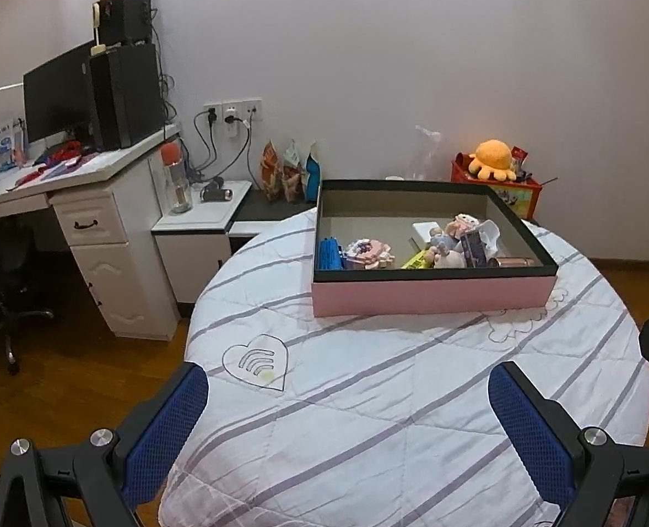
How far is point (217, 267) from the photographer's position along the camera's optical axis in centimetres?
121.0

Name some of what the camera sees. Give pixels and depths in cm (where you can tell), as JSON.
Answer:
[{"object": "white desk", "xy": [95, 213], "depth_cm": 90.4}, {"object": "dark monitor", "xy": [59, 97]}, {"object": "shallow pink box", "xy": [433, 294], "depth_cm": 34.1}, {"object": "pink-and-white toy", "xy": [368, 253], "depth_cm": 39.9}]

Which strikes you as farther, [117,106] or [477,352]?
[117,106]

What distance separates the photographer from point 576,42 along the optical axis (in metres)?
0.899

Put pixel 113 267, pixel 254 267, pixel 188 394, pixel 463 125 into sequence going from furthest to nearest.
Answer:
1. pixel 463 125
2. pixel 113 267
3. pixel 254 267
4. pixel 188 394

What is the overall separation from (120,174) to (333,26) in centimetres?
90.1

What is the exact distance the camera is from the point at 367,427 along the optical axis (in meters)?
0.247

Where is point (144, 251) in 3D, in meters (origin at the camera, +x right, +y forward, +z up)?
(-0.640, 1.082, 0.044)

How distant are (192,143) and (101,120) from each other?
1.449 feet

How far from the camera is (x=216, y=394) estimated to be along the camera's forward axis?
276 millimetres

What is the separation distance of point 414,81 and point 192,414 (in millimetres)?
1323

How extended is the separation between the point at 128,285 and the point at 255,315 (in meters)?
0.969

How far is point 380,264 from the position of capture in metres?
0.394

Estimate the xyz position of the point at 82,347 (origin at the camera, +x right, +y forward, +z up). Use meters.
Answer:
(-1.096, 1.213, -0.369)

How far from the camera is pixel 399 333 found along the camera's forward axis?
0.334 meters

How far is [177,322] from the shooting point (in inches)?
53.08

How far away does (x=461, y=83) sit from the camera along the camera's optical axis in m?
1.103

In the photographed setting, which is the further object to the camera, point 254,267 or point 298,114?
point 298,114
